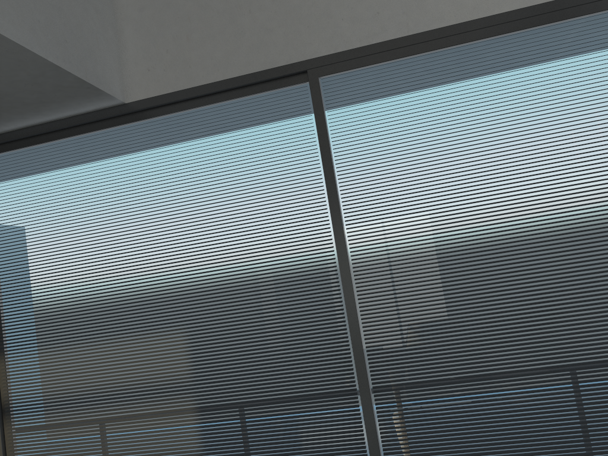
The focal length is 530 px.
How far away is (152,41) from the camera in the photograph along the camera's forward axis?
275cm

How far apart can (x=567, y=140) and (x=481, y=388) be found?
1150 mm

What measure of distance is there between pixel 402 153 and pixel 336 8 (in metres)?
0.79

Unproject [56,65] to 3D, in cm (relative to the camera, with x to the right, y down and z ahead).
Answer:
(-105, -69, 223)

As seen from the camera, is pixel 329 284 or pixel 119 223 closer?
pixel 329 284

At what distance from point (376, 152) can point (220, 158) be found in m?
0.79

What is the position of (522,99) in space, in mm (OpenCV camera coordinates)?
(977, -575, 2357)

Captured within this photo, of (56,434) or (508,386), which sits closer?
(508,386)

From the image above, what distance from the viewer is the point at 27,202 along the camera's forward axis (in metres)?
2.88

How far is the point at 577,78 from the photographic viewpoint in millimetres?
2313

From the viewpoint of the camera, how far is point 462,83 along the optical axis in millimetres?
2414

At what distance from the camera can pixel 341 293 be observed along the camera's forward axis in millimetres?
2491

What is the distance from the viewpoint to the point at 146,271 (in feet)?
8.75

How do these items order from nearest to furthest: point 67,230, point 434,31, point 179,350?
point 434,31, point 179,350, point 67,230

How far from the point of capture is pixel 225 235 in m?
2.59

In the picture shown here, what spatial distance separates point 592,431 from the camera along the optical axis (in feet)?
7.23

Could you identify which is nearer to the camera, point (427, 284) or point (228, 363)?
point (427, 284)

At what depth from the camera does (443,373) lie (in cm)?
235

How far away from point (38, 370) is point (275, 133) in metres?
1.75

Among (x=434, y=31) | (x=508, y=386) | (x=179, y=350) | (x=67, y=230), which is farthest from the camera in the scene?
(x=67, y=230)

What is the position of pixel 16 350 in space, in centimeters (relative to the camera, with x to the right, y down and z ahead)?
(-155, 66, 283)

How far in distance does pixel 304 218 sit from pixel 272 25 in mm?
977

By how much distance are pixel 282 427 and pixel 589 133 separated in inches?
75.2
